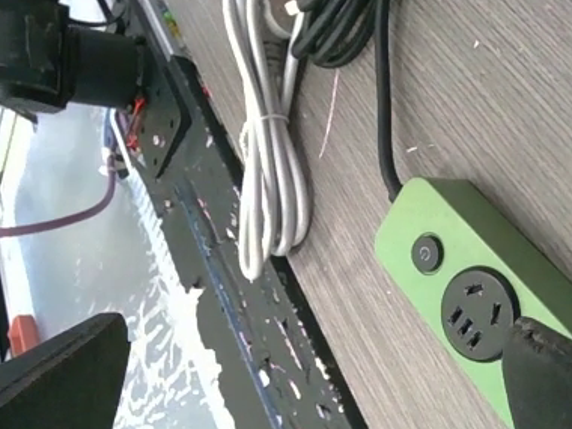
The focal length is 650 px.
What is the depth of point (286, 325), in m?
0.40
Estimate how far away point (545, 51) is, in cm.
25.9
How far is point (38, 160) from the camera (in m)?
0.85
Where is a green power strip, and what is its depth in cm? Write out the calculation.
Location: (470, 270)
Opposite edges: (457, 362), (553, 266)
Apparent size = sqrt((553 - 457)^2 + (362 - 266)^2) = 136 px
Physical size ≈ 5.2 cm
Depth = focal length * physical size / apparent size = 650 * 5.2 / 136 = 24.9 cm
